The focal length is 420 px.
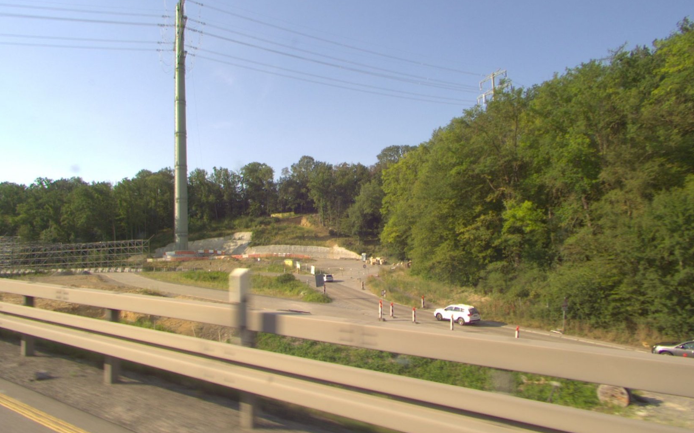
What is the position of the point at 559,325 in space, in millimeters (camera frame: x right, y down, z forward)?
(18568, 9191, 36775)

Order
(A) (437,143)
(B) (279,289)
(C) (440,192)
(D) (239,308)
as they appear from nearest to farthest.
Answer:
(D) (239,308)
(C) (440,192)
(A) (437,143)
(B) (279,289)

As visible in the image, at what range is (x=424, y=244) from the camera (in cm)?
5764

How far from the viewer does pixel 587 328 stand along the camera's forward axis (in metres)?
35.2

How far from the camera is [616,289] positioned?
33.8 metres

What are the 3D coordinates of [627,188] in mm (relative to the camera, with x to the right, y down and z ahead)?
(23583, -2245, 36052)

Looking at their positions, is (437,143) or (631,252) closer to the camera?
(631,252)

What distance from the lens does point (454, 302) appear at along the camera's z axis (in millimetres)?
49463

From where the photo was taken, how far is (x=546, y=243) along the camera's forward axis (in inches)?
2060

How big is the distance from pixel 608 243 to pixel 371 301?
91.2ft

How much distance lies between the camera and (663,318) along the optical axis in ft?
100

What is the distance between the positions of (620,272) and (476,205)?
19894mm

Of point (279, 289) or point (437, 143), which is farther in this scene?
point (279, 289)

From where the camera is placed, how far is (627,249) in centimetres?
3180

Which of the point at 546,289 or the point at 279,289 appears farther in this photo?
the point at 279,289

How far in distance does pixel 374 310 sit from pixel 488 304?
12.1 metres

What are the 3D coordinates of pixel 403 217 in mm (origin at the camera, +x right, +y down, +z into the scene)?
(7801, 186, 58533)

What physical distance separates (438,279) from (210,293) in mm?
33547

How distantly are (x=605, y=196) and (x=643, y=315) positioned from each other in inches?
598

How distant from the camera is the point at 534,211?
1669 inches

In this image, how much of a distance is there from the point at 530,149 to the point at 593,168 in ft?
19.2

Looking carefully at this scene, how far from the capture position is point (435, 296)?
53514 mm

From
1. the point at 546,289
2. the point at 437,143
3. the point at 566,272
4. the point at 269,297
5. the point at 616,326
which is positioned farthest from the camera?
the point at 437,143
